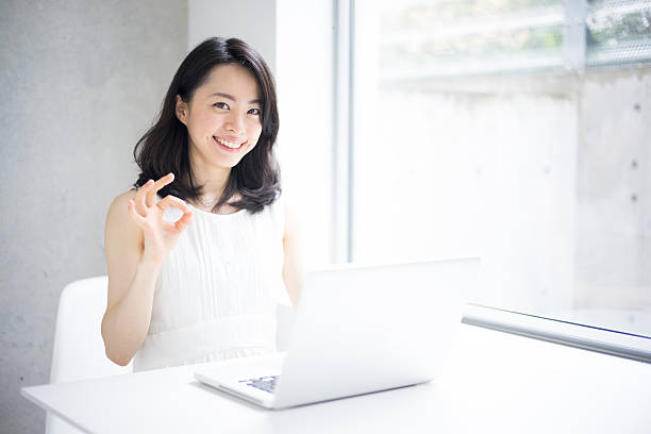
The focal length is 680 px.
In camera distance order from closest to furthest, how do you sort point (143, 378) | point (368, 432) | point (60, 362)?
point (368, 432) < point (143, 378) < point (60, 362)

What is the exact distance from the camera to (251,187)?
1.83 meters

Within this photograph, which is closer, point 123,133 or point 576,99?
point 576,99

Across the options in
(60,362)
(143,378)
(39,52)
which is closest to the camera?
(143,378)

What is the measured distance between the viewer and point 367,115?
8.35 feet

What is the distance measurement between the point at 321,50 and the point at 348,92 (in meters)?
0.17

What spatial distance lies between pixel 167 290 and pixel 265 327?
0.27 meters

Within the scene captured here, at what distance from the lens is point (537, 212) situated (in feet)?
7.22

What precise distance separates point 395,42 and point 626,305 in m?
1.33

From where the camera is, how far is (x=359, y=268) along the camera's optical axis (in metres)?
0.97

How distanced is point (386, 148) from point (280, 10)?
0.71 meters

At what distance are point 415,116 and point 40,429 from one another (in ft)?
5.77

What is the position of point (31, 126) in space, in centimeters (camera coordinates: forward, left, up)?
(225, 97, 30)

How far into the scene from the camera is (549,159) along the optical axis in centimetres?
214

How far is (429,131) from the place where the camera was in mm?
2607

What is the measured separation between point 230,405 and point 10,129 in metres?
1.57

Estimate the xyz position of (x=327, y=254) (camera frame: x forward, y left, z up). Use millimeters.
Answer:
(2447, -6, -135)

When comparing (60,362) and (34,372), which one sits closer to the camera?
(60,362)

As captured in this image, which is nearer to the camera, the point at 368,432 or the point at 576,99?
the point at 368,432

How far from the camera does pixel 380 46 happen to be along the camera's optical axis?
8.55ft

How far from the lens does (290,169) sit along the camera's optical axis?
7.70ft

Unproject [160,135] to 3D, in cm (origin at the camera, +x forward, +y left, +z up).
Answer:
(174, 42, 21)

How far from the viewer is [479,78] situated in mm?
2410
